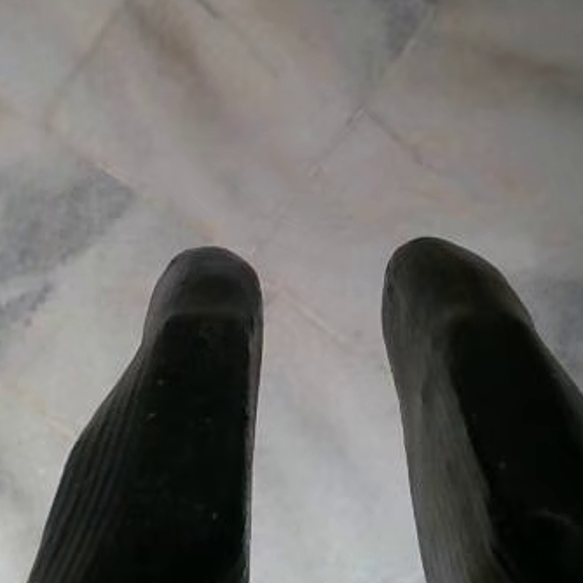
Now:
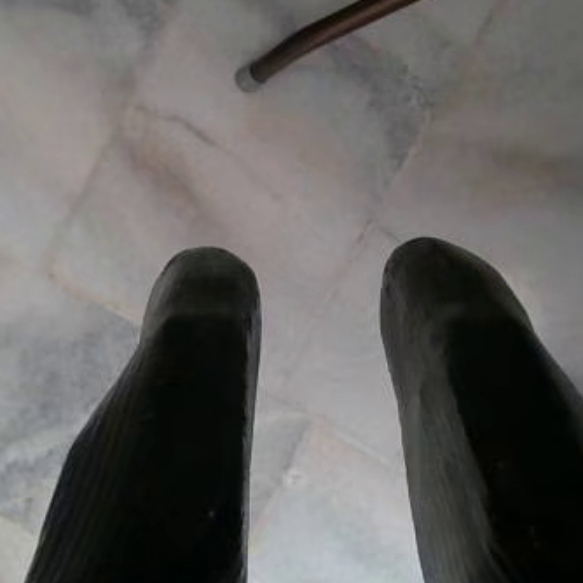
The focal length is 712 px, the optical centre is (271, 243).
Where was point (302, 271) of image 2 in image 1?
[289, 147]
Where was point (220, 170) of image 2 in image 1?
[224, 42]
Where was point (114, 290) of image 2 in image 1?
[105, 147]
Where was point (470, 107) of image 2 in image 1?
[473, 7]
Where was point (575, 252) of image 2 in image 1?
[555, 157]
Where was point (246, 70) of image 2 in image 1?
out of view
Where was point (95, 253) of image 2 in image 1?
[92, 110]
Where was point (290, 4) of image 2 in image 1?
out of view
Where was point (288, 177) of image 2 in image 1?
[288, 56]
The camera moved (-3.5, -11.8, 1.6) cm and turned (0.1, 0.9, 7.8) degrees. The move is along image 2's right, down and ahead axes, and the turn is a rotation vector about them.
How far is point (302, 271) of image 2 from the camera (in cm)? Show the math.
Match in image 1: (289, 147)
Lens distortion: small
Without the rotation = (289, 147) rotated by (-0.1, -0.9, -7.8) degrees = (265, 147)
Parallax in y = 147 − 271 = -124 px
Pixels from centre = 147 − 243 = -96 px
Depth = (focal length × move down − pixels from centre × move ahead) ÷ parallax = (712 × (-11.8) − (-96) × 1.6) ÷ (-124) = (-8401.6 − (-153.6)) ÷ (-124) = -8248 ÷ (-124) = 66.5 cm
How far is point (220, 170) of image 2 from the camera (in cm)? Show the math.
Match in image 1: (224, 42)
Lens distortion: small
Without the rotation = (224, 42) rotated by (-0.1, -0.9, -7.8) degrees = (186, 52)
Parallax in y = 52 − 170 = -118 px
Pixels from centre = 52 − 243 = -191 px
Depth = (focal length × move down − pixels from centre × move ahead) ÷ parallax = (712 × (-11.8) − (-191) × 1.6) ÷ (-118) = (-8401.6 − (-305.6)) ÷ (-118) = -8096 ÷ (-118) = 68.6 cm
